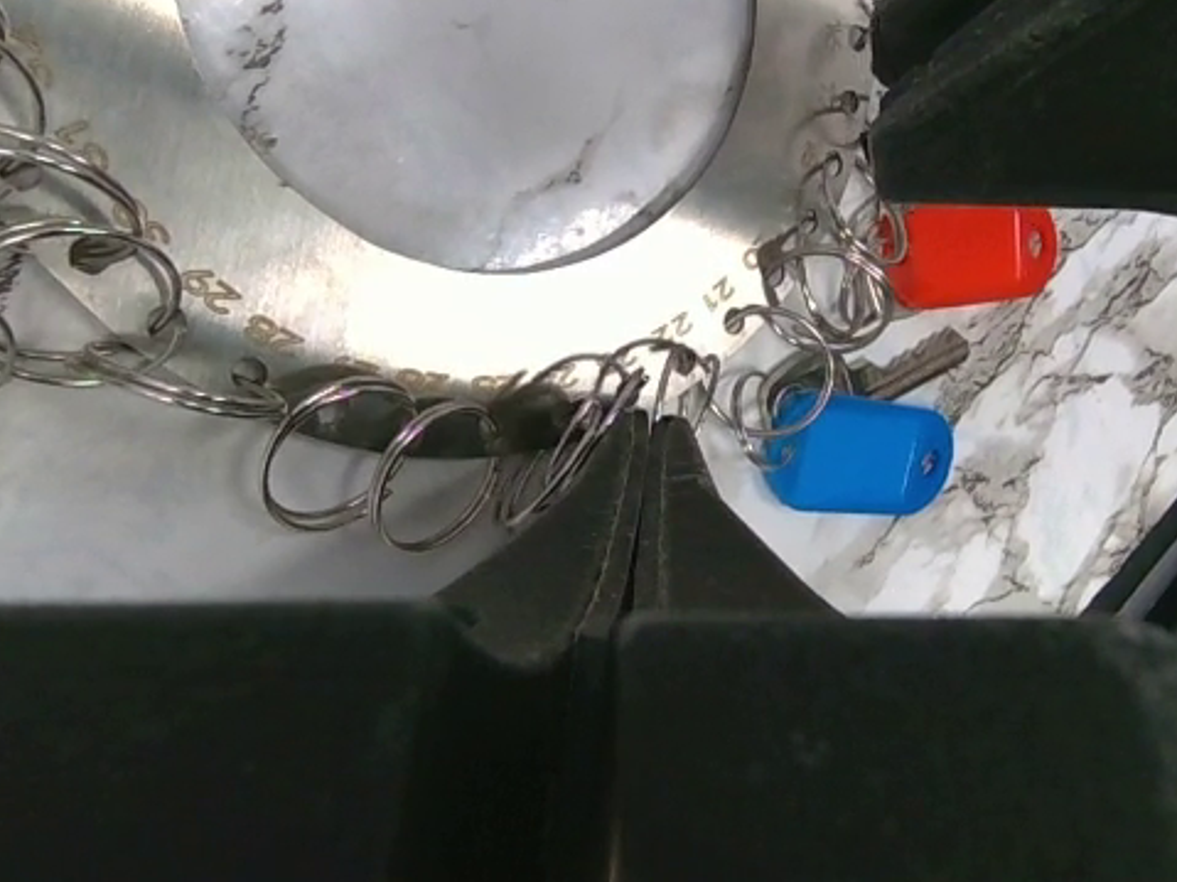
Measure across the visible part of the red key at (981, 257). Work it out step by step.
Actual size ≈ 3.5 cm
Edge pixels: (878, 257), (1057, 257)
Size in the image = 1057 - 878 = 179 px
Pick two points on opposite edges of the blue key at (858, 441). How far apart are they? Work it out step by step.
Actual size ≈ 2.2 cm
Edge pixels: (854, 515), (861, 400)
Size in the image = sqrt((861 - 854)^2 + (515 - 400)^2) = 115 px
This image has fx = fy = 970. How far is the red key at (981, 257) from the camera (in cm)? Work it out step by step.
Depth = focal length * actual size / size in the image = 970 * 3.5 / 179 = 19.0 cm
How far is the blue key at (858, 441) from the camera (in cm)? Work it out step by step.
Depth = focal length * actual size / size in the image = 970 * 2.2 / 115 = 18.6 cm
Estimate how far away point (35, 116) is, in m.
0.109
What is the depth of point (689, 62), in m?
0.157
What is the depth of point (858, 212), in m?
0.177
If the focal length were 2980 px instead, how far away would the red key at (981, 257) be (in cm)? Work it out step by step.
Depth = focal length * actual size / size in the image = 2980 * 3.5 / 179 = 58.3 cm
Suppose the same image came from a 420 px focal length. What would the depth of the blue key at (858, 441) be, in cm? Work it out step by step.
Depth = focal length * actual size / size in the image = 420 * 2.2 / 115 = 8.0 cm
